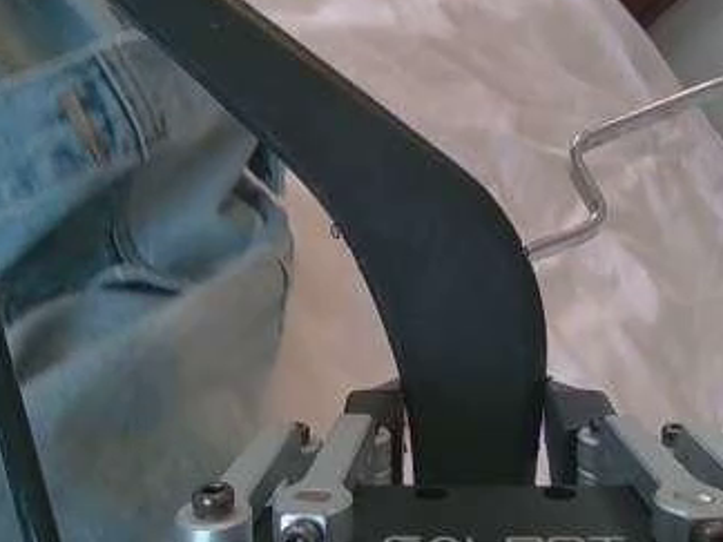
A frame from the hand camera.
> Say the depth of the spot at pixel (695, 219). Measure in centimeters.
Looks like 113.2 cm.
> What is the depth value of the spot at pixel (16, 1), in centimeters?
51.2 cm.
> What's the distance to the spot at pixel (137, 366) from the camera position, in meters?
0.329 m or so.
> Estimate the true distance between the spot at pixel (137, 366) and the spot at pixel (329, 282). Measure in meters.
0.239 m or so.
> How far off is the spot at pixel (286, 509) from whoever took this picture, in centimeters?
Looks like 12.4 cm.
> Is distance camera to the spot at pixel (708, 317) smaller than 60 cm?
No
